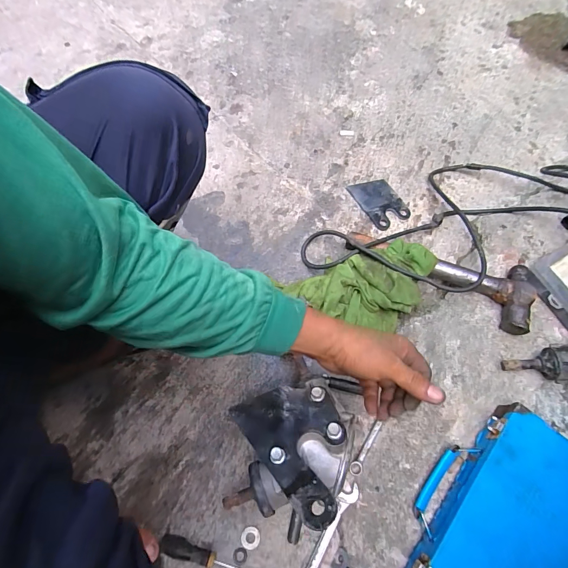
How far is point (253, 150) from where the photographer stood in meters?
0.79

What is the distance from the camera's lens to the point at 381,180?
75.4cm

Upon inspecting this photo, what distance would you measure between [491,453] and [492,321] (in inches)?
8.62

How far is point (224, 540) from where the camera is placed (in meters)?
0.50

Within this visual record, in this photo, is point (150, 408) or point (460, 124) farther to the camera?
point (460, 124)

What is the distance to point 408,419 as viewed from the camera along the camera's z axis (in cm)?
56.6

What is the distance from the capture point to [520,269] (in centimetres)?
60.9

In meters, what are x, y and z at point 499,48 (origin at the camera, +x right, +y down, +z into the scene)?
(0.606, -0.663, 0.992)

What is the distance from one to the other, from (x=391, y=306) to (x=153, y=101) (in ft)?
1.51

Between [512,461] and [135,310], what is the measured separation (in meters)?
0.53

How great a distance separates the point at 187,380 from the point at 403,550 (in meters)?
0.39

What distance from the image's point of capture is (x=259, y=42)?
36.85 inches

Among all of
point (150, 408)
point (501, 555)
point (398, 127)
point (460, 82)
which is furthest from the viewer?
point (460, 82)

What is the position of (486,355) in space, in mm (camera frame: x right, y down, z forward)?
(339, 120, 588)

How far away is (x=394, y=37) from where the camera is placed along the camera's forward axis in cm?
98.5

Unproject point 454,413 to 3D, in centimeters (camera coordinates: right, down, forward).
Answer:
(27.0, 20.4, 55.5)

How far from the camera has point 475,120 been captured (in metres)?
0.86

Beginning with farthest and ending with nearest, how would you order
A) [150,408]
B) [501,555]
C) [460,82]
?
1. [460,82]
2. [150,408]
3. [501,555]

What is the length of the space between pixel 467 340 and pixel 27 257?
61.0cm

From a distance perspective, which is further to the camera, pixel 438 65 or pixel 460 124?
pixel 438 65

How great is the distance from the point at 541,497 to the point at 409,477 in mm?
167

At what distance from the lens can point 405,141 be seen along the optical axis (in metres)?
0.82

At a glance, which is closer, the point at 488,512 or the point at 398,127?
the point at 488,512
